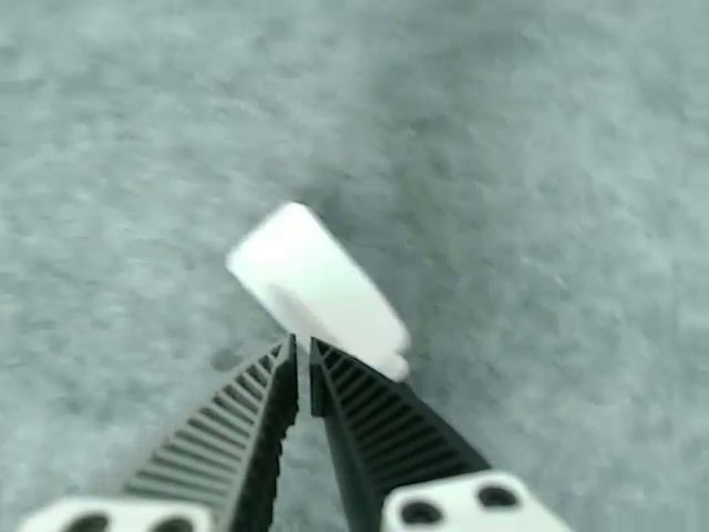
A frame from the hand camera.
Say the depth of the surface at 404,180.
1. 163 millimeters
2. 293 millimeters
1
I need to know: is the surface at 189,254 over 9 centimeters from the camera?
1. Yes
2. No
1
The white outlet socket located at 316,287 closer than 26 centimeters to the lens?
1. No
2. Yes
2
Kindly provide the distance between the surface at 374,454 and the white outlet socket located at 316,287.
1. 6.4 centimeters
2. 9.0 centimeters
1
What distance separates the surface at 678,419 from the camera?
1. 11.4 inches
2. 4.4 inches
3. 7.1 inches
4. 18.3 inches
3
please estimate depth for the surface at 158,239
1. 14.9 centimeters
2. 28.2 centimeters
1
